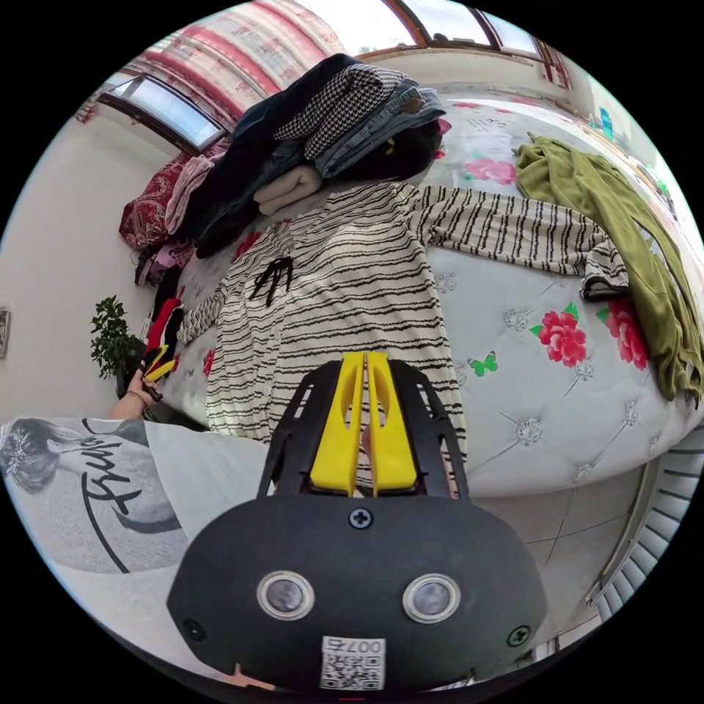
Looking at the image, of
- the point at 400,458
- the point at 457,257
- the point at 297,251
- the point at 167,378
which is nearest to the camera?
the point at 400,458

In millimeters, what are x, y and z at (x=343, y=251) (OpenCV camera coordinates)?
(-18, -181, 316)

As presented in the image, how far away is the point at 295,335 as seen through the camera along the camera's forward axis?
1.083 ft

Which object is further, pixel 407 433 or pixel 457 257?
pixel 457 257

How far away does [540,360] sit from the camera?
7.11 inches

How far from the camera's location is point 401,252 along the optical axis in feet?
0.93

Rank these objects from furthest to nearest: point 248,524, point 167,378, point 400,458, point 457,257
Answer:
point 167,378 → point 457,257 → point 400,458 → point 248,524

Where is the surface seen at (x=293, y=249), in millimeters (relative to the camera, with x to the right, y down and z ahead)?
(-133, -243, 408)

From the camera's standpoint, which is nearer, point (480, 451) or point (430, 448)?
point (430, 448)

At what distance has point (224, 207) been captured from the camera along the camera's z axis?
1.680 feet

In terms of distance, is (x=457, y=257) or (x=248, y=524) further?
(x=457, y=257)

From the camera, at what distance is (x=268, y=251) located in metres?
0.46

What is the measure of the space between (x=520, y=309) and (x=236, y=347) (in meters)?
0.50

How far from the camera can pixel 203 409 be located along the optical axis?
16.64 inches

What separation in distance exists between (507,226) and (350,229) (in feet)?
0.86

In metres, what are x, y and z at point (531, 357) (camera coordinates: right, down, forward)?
(0.204, -0.003, 0.187)

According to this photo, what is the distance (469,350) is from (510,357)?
51 mm

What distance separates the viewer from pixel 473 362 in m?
0.22

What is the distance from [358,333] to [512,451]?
0.24 m

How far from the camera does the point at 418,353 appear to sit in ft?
0.80

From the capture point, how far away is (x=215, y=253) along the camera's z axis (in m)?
0.68

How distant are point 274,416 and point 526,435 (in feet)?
1.14

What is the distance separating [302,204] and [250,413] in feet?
1.80
